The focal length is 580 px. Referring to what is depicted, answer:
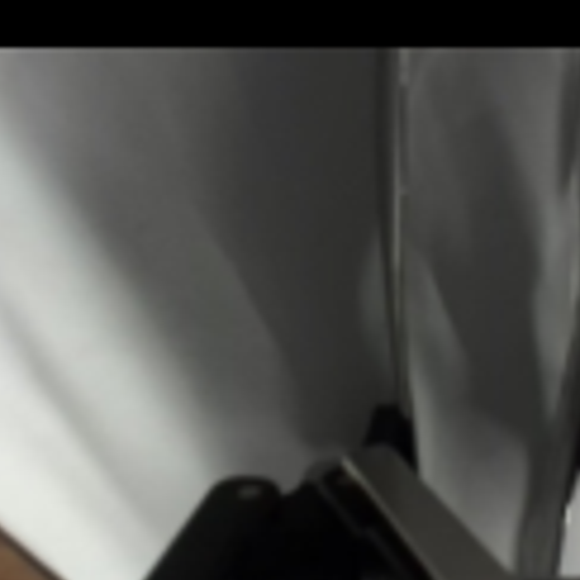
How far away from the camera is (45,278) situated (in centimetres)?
16.5

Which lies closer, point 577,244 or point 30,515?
point 577,244

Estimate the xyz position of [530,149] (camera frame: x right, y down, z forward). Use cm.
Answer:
(6.3, -3.7, 14.7)

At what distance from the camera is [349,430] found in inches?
6.26

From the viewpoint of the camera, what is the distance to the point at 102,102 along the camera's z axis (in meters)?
0.16

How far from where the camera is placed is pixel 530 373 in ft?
0.50

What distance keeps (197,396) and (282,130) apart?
0.07 meters

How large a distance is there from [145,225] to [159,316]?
0.078ft

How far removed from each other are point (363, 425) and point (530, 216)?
73 mm

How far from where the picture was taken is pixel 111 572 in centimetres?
17.1

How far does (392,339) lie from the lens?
0.15 meters

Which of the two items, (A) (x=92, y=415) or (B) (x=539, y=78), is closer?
(B) (x=539, y=78)

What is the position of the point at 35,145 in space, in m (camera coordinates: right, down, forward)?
(-0.063, -0.036, 0.163)

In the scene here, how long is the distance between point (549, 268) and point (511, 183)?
0.03m

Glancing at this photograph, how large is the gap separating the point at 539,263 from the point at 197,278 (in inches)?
3.63

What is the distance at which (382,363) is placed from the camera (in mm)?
156

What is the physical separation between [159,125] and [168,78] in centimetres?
1.2

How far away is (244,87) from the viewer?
155 millimetres

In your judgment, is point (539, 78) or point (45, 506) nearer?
point (539, 78)

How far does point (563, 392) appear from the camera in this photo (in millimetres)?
151

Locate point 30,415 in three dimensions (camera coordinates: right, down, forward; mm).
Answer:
(-70, 35, 169)
